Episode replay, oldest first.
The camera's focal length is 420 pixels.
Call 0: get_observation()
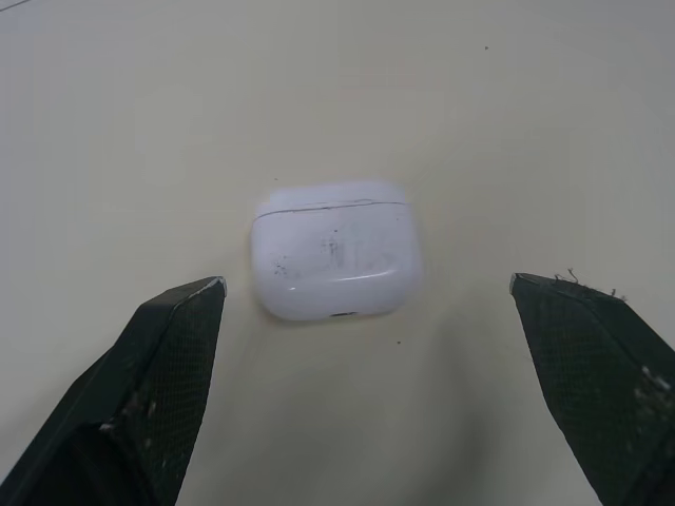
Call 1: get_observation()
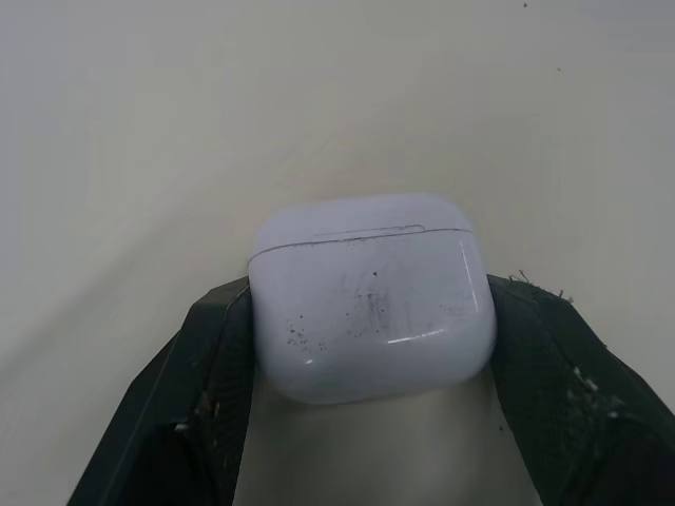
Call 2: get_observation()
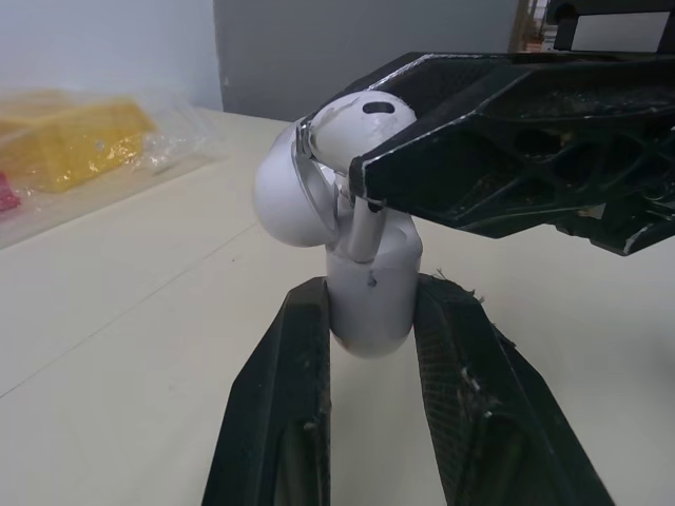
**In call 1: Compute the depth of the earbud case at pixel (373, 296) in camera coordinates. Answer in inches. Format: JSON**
{"value_in": 3.1}

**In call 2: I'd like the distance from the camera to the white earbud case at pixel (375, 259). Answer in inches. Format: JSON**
{"value_in": 3.0}

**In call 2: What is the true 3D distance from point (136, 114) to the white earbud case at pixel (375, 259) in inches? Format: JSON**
{"value_in": 20.6}

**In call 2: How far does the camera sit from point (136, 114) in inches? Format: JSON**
{"value_in": 19.8}

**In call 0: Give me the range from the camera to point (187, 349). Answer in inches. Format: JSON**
{"value_in": 3.0}

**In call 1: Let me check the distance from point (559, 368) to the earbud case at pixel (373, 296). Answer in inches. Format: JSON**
{"value_in": 1.3}

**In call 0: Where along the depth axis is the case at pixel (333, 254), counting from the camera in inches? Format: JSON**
{"value_in": 4.2}

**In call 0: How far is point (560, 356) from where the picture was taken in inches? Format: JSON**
{"value_in": 3.2}

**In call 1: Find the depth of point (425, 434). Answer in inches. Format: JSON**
{"value_in": 3.5}

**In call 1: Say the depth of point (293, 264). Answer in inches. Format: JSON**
{"value_in": 3.3}

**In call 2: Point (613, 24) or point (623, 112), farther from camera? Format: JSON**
{"value": "point (613, 24)"}

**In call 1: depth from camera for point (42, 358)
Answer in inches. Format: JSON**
{"value_in": 3.7}

